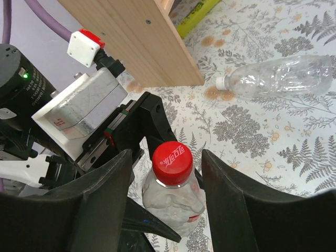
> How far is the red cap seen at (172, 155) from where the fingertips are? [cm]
approximately 0.5 cm
